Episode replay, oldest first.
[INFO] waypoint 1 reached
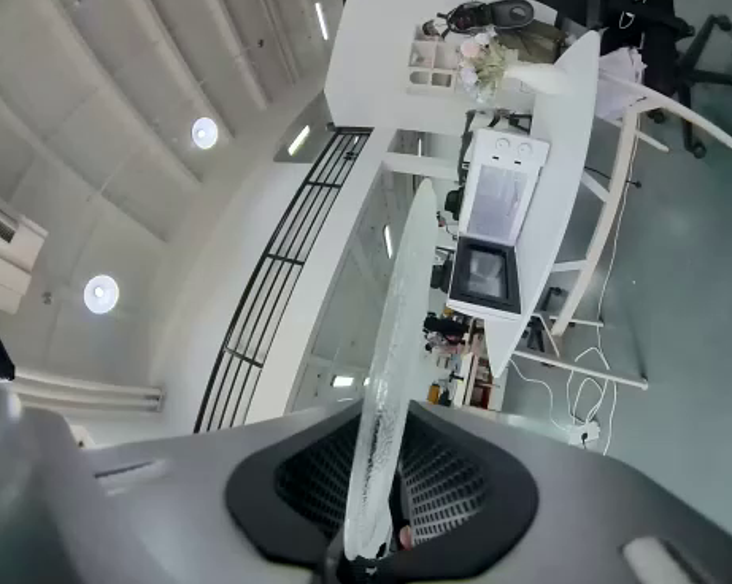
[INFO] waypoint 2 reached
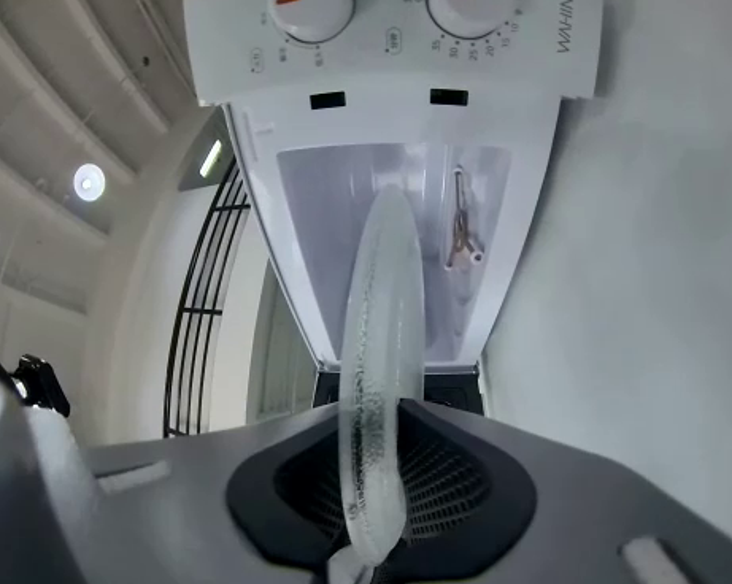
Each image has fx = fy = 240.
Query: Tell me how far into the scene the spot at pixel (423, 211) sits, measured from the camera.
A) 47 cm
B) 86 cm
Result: A) 47 cm
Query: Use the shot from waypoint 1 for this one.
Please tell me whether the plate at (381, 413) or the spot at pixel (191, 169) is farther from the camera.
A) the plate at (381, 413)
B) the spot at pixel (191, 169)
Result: B) the spot at pixel (191, 169)
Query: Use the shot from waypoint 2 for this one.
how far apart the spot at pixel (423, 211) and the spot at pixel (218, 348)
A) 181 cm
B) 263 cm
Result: B) 263 cm
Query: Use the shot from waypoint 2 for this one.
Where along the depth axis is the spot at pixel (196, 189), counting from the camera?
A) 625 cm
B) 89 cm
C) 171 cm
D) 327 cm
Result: D) 327 cm
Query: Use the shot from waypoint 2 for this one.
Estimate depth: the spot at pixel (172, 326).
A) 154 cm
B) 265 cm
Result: B) 265 cm
